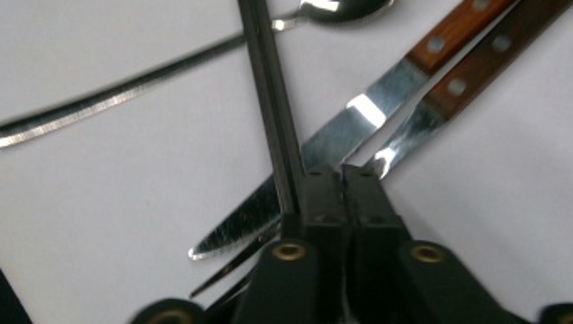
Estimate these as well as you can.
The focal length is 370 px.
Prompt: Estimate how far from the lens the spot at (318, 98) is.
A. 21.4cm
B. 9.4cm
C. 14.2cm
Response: C. 14.2cm

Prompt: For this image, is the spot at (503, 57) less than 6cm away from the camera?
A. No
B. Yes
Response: A. No

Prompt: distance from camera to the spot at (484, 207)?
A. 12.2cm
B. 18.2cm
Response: A. 12.2cm

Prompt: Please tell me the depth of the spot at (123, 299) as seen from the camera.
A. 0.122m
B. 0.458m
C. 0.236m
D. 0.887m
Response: A. 0.122m

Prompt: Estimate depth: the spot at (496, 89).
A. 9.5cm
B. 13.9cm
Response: B. 13.9cm

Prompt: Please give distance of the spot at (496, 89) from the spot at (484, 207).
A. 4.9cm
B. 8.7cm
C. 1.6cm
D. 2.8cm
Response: A. 4.9cm

